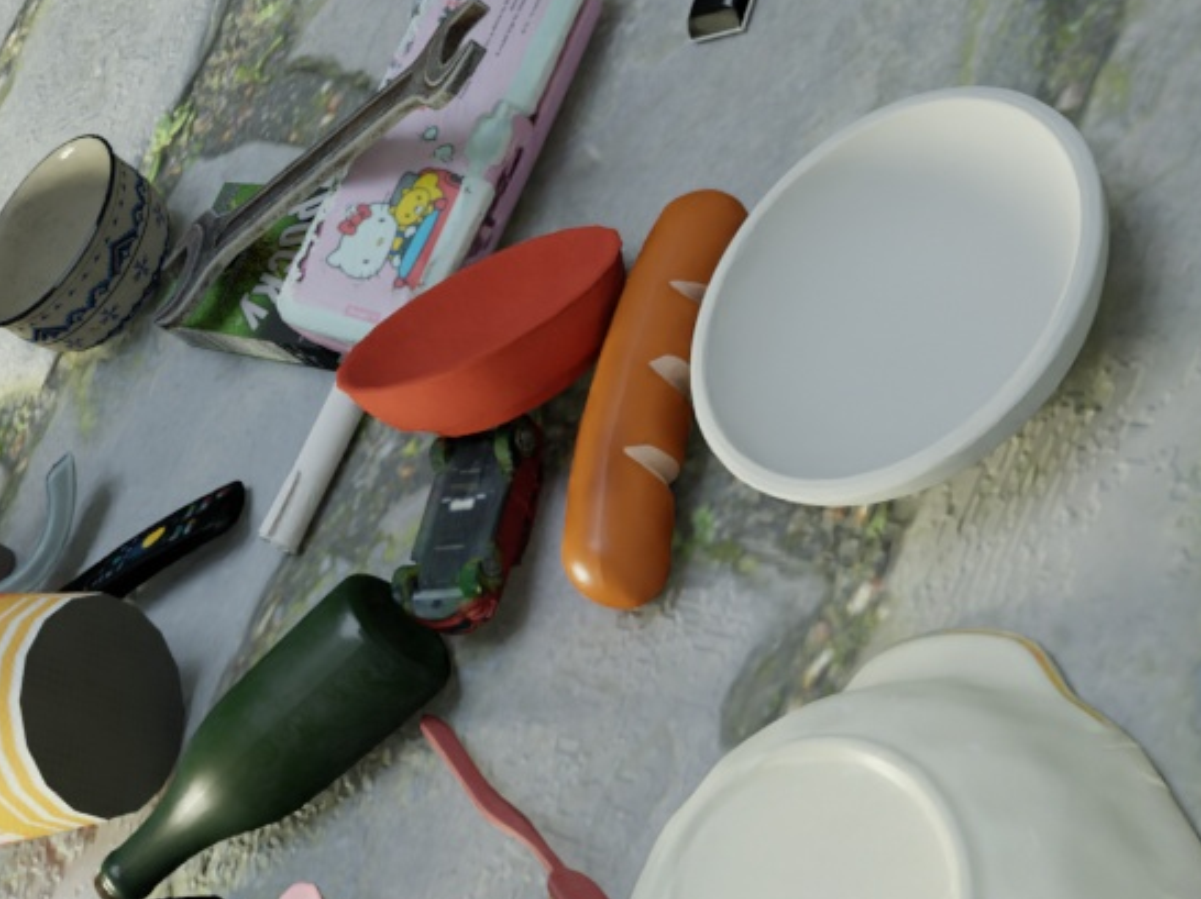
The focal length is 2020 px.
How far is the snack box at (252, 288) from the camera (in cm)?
95.0
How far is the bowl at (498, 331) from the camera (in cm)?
77.3
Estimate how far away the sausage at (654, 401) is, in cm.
72.3
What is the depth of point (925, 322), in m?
0.629
